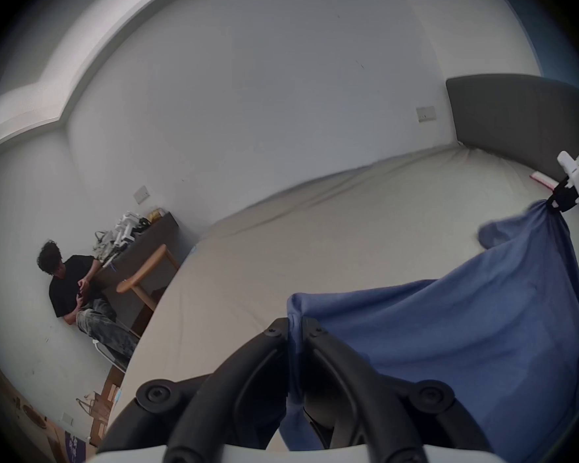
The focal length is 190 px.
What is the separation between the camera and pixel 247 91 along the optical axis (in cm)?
88.7

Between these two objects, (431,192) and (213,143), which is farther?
(213,143)

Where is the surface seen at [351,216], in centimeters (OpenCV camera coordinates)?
(22.8, -5.5, 66.2)

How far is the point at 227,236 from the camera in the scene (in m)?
0.978

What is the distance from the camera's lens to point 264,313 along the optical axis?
44.1 centimetres

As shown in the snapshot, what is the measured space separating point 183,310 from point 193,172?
919 mm

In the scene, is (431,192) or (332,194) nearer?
(431,192)

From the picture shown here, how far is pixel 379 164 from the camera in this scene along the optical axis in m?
1.018

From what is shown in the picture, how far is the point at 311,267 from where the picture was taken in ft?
1.706

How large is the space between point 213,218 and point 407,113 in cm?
153.2

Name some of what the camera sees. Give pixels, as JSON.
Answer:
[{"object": "seated person", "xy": [78, 293]}, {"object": "grey headboard", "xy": [526, 121]}]

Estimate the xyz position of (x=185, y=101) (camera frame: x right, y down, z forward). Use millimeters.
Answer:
(-667, -834, 884)

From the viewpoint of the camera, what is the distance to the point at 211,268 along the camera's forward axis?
755 mm

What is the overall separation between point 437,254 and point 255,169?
1.059 meters

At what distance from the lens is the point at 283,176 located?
1.151 m

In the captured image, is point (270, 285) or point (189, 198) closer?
point (270, 285)

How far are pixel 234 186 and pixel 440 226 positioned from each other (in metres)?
1.138

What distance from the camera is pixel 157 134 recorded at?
0.971 metres
